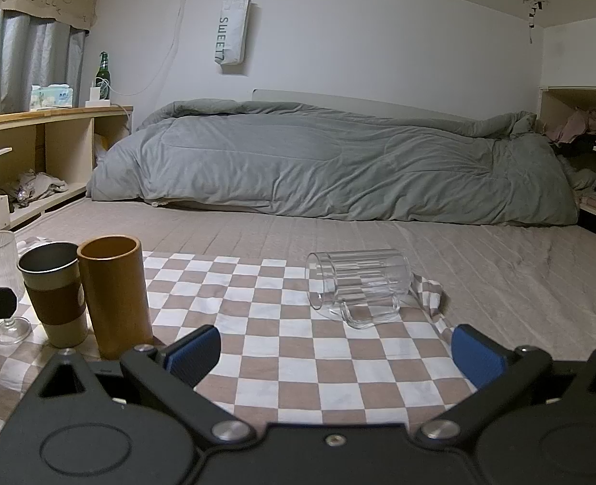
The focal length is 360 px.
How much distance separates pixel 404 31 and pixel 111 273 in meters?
1.518

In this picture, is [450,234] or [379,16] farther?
[379,16]

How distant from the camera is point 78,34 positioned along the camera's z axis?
1235 mm

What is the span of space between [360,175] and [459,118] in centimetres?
64.0

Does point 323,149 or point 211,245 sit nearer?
point 211,245

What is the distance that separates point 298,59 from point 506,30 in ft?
3.339

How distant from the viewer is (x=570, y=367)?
0.227ft

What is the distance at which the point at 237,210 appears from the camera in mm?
1149

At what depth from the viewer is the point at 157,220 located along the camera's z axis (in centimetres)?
100.3

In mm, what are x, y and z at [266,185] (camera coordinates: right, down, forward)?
(-100, -181, 1135)

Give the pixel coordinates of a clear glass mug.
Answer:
(360, 285)

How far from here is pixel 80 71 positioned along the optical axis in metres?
1.351

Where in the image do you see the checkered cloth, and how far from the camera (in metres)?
(283, 367), 0.356 metres

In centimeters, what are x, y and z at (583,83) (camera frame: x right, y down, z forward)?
(121.6, -70.2, 106.9)

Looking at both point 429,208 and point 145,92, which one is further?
point 145,92

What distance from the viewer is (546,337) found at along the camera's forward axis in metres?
0.516

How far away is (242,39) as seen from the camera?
1254 mm

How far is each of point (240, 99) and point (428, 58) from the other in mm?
843

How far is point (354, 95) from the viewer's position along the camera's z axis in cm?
142.4
